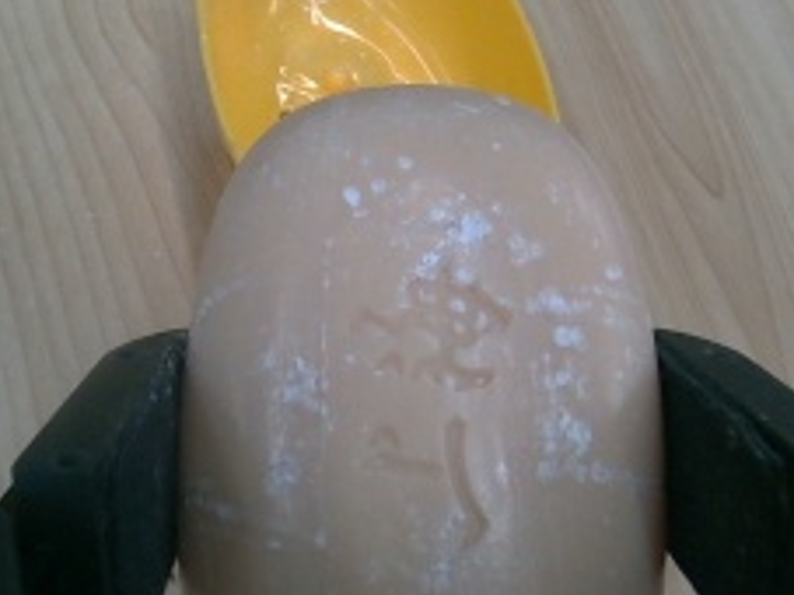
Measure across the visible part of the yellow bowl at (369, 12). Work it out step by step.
True size ~ 7.4 cm
Edges: (205, 46), (516, 1)
Size in pixels = sqrt((516 - 205)**2 + (46 - 1)**2) = 314 px
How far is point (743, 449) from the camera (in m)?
0.07
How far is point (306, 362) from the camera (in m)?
0.08
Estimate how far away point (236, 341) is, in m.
0.08
